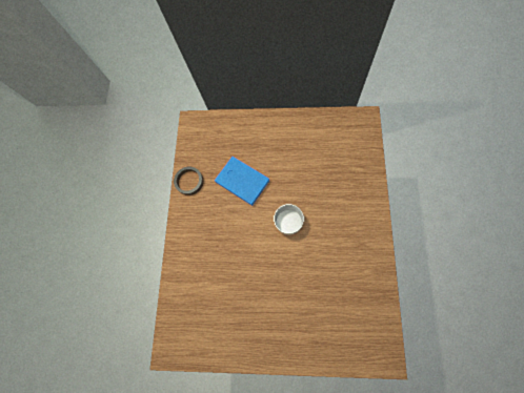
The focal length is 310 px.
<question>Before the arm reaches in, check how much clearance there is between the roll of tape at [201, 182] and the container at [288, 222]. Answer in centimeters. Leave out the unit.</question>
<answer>26.9</answer>
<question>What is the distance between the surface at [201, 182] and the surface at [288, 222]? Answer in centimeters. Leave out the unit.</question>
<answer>31.4</answer>
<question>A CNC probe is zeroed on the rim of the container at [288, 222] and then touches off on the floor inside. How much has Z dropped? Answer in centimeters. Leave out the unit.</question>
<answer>5.5</answer>
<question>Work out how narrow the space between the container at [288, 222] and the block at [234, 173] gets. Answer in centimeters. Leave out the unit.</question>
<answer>8.5</answer>
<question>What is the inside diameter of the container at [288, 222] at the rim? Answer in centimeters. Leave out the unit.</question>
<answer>8.6</answer>
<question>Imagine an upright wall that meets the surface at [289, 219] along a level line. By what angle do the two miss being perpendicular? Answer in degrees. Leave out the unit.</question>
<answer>0</answer>
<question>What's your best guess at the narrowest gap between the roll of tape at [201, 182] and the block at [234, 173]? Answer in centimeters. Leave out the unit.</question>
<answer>4.2</answer>
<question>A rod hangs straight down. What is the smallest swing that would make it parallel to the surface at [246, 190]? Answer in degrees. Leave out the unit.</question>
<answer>90</answer>
